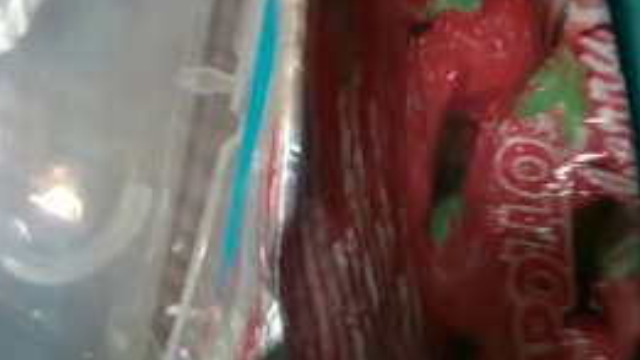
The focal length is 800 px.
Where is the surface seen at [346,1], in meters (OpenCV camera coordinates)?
(0.003, -0.017, 0.078)

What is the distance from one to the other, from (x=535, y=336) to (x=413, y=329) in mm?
12

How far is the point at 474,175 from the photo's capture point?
79 mm

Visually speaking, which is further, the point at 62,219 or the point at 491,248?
the point at 62,219

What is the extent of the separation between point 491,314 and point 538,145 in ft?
0.057

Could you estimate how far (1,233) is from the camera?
0.595 ft

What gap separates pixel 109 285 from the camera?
16.6 cm

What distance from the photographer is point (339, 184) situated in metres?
0.079

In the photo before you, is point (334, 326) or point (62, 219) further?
point (62, 219)

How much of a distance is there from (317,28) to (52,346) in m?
0.124

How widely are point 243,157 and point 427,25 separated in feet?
0.218

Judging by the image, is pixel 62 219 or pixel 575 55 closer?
pixel 575 55

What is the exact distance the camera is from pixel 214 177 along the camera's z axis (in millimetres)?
145

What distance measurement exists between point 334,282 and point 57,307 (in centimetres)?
11.2

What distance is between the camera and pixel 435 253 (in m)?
0.079

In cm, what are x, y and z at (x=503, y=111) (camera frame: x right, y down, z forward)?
(1.9, -0.7, 7.9)

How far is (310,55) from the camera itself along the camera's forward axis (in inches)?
3.07

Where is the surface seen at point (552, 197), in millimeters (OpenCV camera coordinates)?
(24, 2, 79)

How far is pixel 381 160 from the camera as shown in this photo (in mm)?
79

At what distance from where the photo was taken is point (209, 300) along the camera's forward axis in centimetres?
15.3
